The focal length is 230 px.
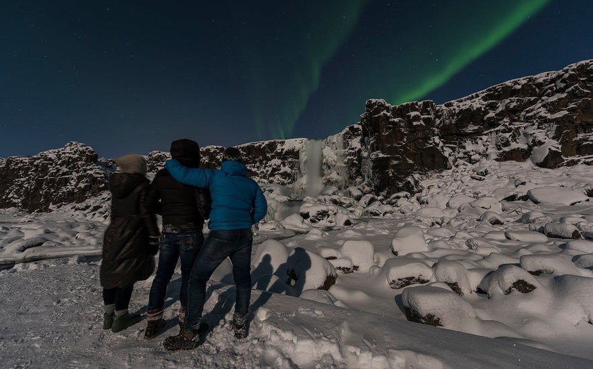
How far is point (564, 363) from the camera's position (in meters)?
2.00

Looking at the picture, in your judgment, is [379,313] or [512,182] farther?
[512,182]

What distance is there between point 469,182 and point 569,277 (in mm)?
25211

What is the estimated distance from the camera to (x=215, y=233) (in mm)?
2211

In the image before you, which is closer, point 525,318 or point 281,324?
point 281,324

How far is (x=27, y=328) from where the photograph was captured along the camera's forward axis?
8.52 ft

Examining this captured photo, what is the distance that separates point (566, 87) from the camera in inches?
984

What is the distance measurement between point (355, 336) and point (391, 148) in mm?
32506

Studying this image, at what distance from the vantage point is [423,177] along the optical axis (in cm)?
2966

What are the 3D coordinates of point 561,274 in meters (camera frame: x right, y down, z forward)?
(5.79, 1.97, 5.07)

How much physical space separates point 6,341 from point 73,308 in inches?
33.8

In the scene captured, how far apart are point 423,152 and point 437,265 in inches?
1137

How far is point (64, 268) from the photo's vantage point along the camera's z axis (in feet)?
18.1

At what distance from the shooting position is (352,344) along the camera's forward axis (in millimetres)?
2088

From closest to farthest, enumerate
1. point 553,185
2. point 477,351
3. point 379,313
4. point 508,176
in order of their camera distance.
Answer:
point 477,351 < point 379,313 < point 553,185 < point 508,176

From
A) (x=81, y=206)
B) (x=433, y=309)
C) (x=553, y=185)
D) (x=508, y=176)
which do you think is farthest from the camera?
(x=81, y=206)

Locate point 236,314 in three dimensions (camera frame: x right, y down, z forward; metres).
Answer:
(-0.61, 1.31, 2.33)

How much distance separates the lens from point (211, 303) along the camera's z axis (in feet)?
10.2

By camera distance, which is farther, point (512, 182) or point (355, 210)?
point (355, 210)

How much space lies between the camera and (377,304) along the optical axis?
517 cm

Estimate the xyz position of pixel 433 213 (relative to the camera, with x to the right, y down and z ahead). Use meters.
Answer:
(11.72, 2.47, 19.84)

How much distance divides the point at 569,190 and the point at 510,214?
5.60 meters

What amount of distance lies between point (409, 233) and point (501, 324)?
5.06 metres
